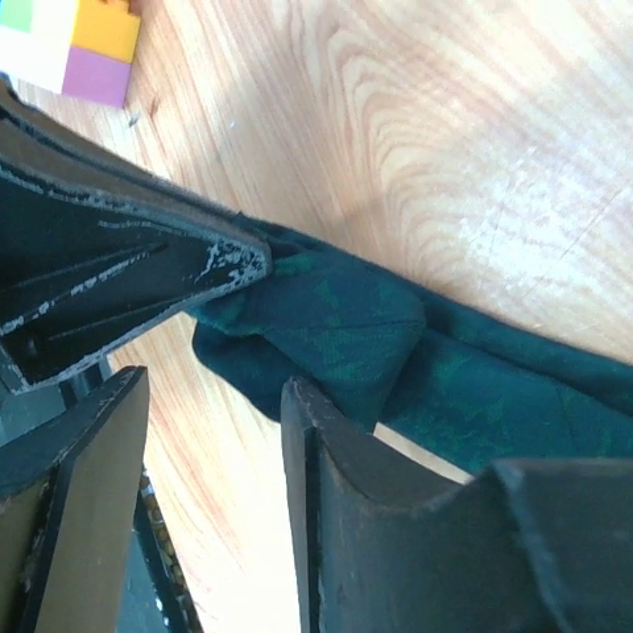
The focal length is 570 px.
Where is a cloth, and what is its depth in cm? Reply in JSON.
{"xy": [485, 392], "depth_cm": 15.1}
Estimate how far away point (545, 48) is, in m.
0.142
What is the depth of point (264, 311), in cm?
17.3
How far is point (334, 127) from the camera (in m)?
0.184
